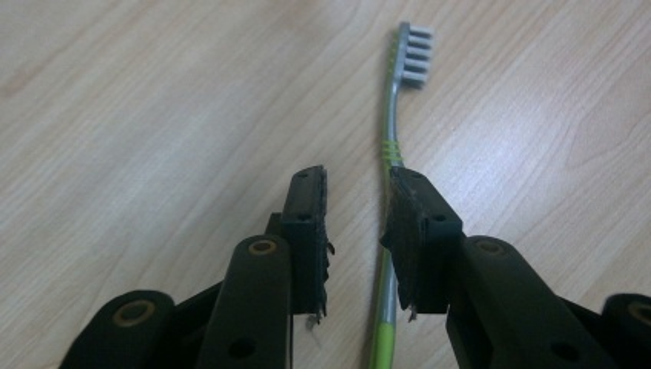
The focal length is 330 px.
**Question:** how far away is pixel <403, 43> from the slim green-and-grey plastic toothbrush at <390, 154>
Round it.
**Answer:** 5 cm

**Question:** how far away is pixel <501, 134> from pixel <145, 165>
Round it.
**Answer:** 17 cm

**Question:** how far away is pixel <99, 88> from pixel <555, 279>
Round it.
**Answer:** 24 cm

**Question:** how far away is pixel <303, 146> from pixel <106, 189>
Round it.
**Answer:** 10 cm

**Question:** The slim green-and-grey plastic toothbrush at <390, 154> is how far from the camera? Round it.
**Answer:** 15 cm

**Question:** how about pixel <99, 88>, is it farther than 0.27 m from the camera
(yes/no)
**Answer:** no

